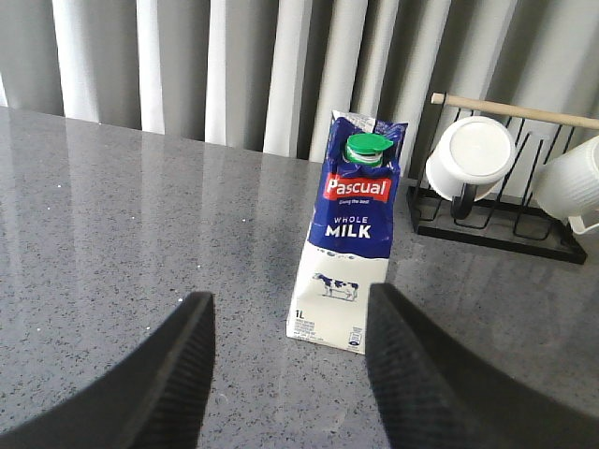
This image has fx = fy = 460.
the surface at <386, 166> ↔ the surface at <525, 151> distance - 0.420 metres
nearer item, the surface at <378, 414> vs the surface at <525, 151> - the surface at <378, 414>
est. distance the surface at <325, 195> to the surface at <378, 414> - 0.176 metres
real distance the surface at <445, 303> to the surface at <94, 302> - 0.355 metres
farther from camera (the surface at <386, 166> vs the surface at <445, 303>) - the surface at <445, 303>
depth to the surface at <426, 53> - 0.683 metres
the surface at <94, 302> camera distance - 0.430 metres
